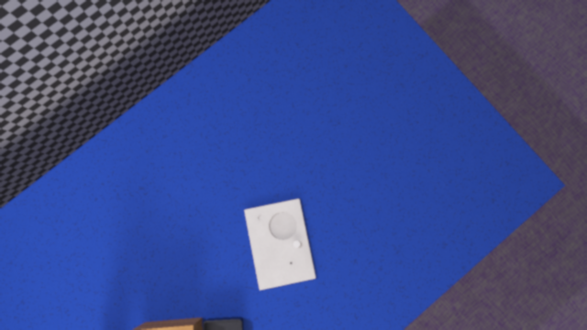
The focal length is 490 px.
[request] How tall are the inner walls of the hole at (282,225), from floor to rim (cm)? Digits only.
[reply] 0.4
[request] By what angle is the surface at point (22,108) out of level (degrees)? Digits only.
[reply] 90
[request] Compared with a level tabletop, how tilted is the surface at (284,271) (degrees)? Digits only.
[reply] 0
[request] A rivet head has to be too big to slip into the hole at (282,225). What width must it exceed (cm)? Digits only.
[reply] 5.2
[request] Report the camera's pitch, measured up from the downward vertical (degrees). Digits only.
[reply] 9
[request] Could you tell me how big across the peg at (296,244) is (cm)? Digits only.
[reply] 1.2
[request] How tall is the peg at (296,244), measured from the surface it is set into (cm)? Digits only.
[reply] 0.8
